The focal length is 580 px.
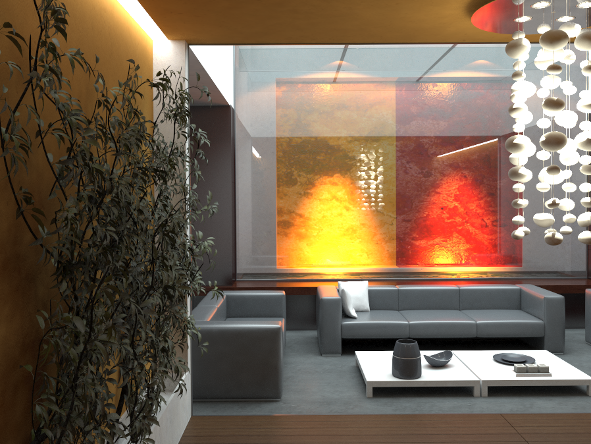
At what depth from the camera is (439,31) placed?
14.2ft

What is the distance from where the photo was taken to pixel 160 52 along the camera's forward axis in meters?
4.52

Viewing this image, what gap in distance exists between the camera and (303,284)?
794 centimetres

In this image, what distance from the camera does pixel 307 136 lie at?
8198mm

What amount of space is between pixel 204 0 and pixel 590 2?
2380 millimetres

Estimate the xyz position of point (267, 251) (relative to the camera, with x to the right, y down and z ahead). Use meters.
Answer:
(-0.40, 0.42, 8.26)

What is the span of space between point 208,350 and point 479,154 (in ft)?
16.5

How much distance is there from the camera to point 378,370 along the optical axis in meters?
5.49

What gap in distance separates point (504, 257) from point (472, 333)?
214 centimetres

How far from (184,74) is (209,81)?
5.33 ft

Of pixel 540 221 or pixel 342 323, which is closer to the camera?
pixel 540 221

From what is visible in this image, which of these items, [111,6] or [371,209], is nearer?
[111,6]

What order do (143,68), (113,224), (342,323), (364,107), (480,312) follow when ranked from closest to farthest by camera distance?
(113,224) → (143,68) → (342,323) → (480,312) → (364,107)

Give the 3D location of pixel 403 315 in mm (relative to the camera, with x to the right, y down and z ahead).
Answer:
(1270, 1106, 6915)

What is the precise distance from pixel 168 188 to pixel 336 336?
3124 mm

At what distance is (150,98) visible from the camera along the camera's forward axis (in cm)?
444

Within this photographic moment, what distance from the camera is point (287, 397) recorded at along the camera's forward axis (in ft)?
17.1

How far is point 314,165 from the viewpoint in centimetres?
821

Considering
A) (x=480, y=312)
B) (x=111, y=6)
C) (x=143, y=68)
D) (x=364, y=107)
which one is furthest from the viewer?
(x=364, y=107)

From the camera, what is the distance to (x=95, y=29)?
126 inches

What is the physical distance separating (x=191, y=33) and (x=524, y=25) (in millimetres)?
2378

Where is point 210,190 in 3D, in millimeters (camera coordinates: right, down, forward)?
(-1124, -416, 7748)

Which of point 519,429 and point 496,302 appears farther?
point 496,302
